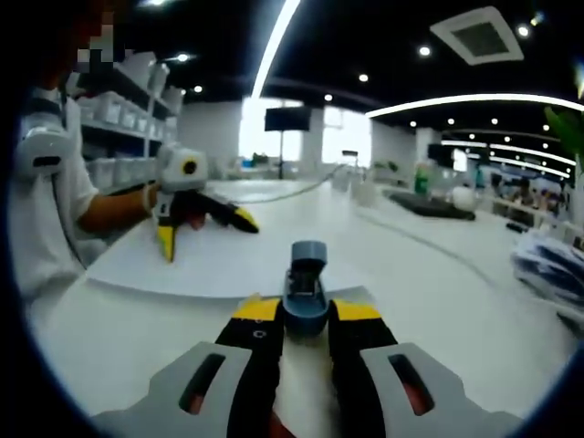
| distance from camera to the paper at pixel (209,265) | 0.19 m |
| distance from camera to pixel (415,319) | 0.12 m |
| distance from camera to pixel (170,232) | 0.19 m |
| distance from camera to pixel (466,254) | 0.22 m |
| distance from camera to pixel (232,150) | 4.09 m |
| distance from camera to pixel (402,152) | 5.21 m |
